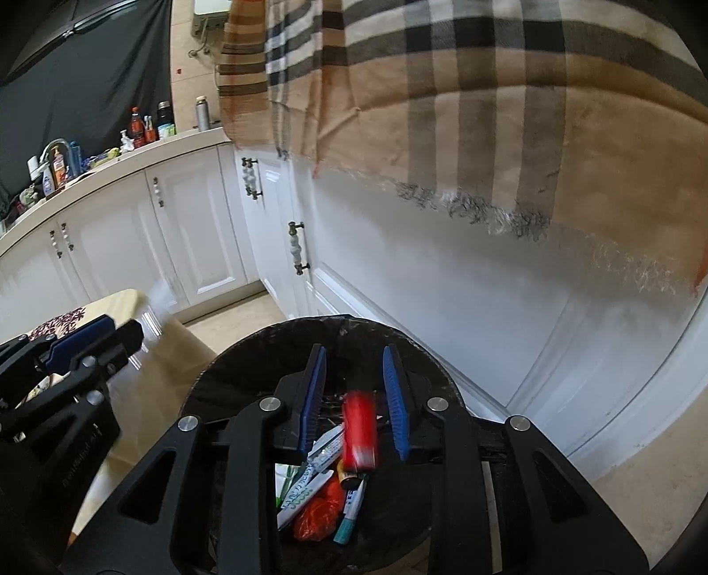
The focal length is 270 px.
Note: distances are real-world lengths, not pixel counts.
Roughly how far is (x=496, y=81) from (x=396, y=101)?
7.5cm

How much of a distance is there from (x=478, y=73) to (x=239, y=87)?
0.396 m

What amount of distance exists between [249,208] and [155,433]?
85.1cm

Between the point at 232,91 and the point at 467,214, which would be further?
the point at 232,91

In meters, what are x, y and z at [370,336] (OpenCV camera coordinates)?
(0.017, 0.057, 0.299)

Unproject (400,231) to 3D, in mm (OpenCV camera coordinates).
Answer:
(49, -57, 288)

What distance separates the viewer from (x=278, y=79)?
0.898ft

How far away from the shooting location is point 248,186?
27.99 inches

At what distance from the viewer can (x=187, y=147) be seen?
0.739m

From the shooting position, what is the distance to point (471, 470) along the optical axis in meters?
0.050

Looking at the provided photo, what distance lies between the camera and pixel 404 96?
0.147 metres

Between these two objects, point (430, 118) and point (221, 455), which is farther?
point (430, 118)

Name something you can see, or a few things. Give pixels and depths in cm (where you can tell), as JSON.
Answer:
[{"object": "black-lined trash bin", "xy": [247, 353], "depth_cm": 28.8}, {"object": "orange bag", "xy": [319, 515]}]

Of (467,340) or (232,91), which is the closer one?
(467,340)

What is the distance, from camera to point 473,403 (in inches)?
10.91

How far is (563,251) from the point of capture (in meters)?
0.146

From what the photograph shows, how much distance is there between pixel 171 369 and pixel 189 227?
2.677ft

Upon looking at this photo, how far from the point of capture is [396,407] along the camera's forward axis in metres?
0.080
